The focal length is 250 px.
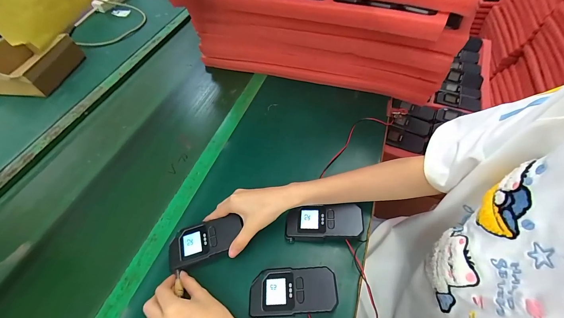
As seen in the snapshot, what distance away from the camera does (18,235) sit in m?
0.44

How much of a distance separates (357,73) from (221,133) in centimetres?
32.5

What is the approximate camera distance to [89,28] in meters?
0.84

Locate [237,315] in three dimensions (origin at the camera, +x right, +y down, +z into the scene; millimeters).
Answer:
(-61, 215, 339)

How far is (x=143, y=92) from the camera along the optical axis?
2.028 feet

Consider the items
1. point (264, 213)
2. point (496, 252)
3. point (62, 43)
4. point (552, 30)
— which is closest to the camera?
point (496, 252)

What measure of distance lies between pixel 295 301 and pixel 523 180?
28.1 cm

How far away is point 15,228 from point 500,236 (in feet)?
2.41

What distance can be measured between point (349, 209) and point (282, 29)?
15.45 inches

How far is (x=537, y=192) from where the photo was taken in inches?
8.55

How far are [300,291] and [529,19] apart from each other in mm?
1665

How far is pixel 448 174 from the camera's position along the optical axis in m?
0.33

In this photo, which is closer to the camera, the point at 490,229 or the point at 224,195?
the point at 490,229

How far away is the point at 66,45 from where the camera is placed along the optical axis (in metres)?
0.68

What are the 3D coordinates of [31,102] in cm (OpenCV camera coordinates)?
(-63.9, -14.5, 62.7)

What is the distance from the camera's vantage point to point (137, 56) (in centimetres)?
71.2

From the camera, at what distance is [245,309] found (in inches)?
13.45

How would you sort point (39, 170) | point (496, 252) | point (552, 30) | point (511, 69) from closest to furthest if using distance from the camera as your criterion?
point (496, 252)
point (39, 170)
point (552, 30)
point (511, 69)

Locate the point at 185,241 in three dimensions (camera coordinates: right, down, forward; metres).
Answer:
(-0.148, 0.127, 0.376)

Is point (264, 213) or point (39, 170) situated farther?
point (39, 170)

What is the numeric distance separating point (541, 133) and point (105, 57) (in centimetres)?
95.1

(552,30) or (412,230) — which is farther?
(552,30)

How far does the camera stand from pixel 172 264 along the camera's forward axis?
36.3 cm
